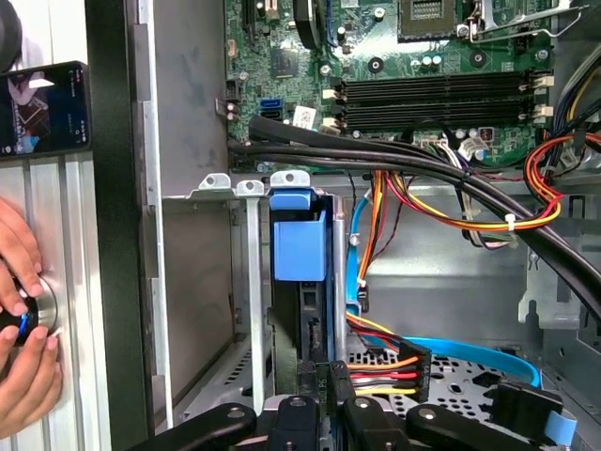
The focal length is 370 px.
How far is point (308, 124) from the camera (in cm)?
22.9
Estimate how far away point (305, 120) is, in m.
0.230
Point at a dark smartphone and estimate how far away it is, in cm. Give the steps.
Location: (44, 112)
Edge pixels: (39, 67), (46, 155)
Apparent span = √((46 - 39)² + (155 - 67)²) = 88 px
Real span ≈ 8.0 cm
Distance = focal length × real span / apparent span = 370 × 8.0 / 88 = 33.6 cm
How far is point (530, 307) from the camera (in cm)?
24.4
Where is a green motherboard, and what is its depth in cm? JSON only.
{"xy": [269, 63], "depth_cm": 29.8}
